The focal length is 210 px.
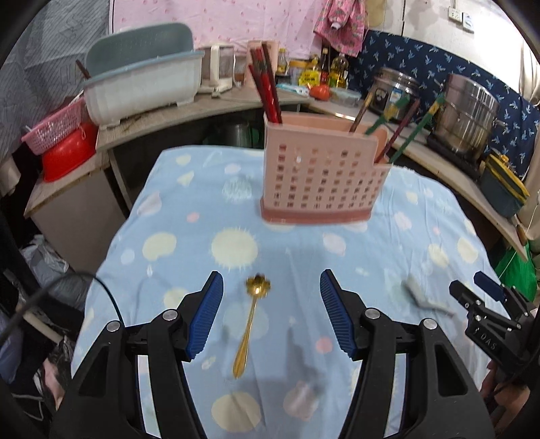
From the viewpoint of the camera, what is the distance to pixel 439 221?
12.79 inches

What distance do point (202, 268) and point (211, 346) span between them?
0.315 ft

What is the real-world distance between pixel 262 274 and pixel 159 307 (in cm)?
12.9

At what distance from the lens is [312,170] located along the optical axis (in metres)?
0.247

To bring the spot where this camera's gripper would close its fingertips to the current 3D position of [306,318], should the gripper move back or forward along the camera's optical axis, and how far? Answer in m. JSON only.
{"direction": "forward", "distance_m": 0.076}

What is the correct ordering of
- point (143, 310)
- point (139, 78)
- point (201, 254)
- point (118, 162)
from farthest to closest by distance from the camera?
point (118, 162) > point (139, 78) > point (201, 254) > point (143, 310)

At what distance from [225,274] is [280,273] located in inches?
2.64

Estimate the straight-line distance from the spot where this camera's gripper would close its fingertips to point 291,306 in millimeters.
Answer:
109

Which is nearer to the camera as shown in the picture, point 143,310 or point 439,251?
point 143,310

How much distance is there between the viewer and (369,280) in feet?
0.794

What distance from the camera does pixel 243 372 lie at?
160mm

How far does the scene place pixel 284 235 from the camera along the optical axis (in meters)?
0.290

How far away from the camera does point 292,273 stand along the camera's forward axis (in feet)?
0.811

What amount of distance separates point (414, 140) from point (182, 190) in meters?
0.821

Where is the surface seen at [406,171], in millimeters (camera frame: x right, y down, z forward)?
(348, -122, 438)

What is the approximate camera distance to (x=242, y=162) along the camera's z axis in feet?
1.267

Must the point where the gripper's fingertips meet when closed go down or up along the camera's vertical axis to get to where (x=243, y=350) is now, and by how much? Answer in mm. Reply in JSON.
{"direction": "down", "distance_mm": 95}

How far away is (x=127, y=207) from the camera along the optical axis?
57.3 cm

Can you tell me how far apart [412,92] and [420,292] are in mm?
937

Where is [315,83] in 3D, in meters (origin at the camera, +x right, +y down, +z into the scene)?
(0.230, -0.700, 0.890)

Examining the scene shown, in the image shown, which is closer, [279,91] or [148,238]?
[148,238]

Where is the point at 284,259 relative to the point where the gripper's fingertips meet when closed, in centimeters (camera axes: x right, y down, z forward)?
(1.8, 1.6, 13.1)

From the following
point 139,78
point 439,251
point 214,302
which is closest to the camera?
point 214,302

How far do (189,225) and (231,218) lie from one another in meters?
0.063

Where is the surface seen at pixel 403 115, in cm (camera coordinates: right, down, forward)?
(63.2, -49.6, 75.0)

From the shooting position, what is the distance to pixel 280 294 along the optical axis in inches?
8.90
